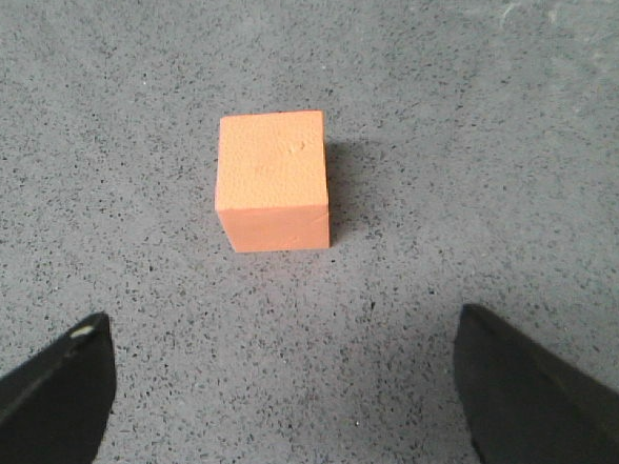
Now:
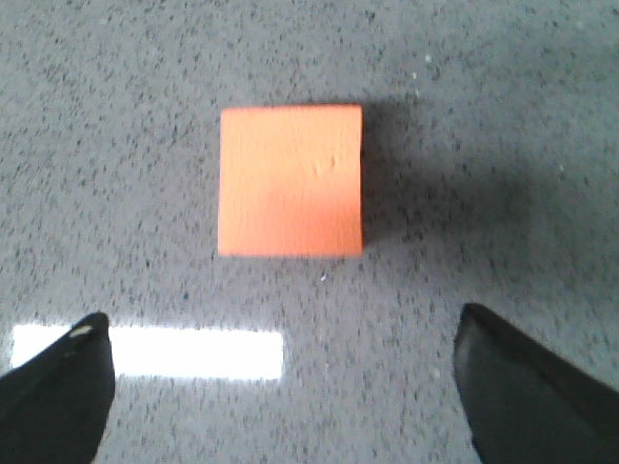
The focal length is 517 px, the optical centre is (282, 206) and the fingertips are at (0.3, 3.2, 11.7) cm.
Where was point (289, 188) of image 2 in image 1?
[271, 163]
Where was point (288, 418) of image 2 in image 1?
[274, 395]
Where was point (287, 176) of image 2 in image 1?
[269, 155]
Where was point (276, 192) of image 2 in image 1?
[261, 166]
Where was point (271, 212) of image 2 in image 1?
[256, 180]
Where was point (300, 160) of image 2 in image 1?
[279, 144]
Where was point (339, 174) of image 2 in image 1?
[308, 152]
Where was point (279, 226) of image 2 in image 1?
[263, 188]
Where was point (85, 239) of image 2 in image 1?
[99, 250]
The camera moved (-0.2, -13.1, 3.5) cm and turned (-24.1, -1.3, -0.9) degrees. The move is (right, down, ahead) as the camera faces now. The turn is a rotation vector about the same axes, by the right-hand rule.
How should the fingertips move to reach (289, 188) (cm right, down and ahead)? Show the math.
Same point in image 1: (271, 163)
Lens distortion: small
With the camera's turn undone = (271, 163) rotated by (24.1, 1.3, 0.9) degrees = (285, -79)
Shift in y = -79 - 188 = -267 px
Pixels from centre = -79 - 206 = -285 px
Depth = (focal length · move down - pixels from centre · move ahead) / shift = (517 · (-13.1) - (-285) · 3.5) / (-267) = (-6772.7 - (-997.5)) / (-267) = -5775.2 / (-267) = 21.6 cm
Right of the camera = (x - centre x) · depth / focal length = (289 - 282) · 21.6 / 517 = 0.3 cm
Down from the camera = (y - centre y) · depth / focal length = (188 - 206) · 21.6 / 517 = -0.8 cm
Offset = (right, down, depth) - fingertips = (0.3, -0.8, 21.6) - (0.3, 3.2, 11.7) = (0.0, -4.0, 9.9) cm
Would closing now pinch that exact spot? no
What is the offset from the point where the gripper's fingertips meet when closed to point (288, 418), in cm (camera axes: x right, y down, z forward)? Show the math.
Same point in image 1: (274, 395)
Lens distortion: small
With the camera's turn undone = (274, 395) rotated by (24.1, 1.3, 0.9) degrees = (285, 170)
Shift in y = 170 - 418 = -248 px
Pixels from centre = 170 - 206 = -36 px
Depth = (focal length · move down - pixels from centre · move ahead) / shift = (517 · (-13.1) - (-36) · 3.5) / (-248) = (-6772.7 - (-126)) / (-248) = -6646.7 / (-248) = 26.8 cm
Right of the camera = (x - centre x) · depth / focal length = (288 - 282) · 26.8 / 517 = 0.3 cm
Down from the camera = (y - centre y) · depth / focal length = (418 - 206) · 26.8 / 517 = 11.0 cm
Offset = (right, down, depth) - fingertips = (0.3, 11.0, 26.8) - (0.3, 3.2, 11.7) = (0.0, 7.8, 15.1) cm
Would closing now pinch that exact spot? no
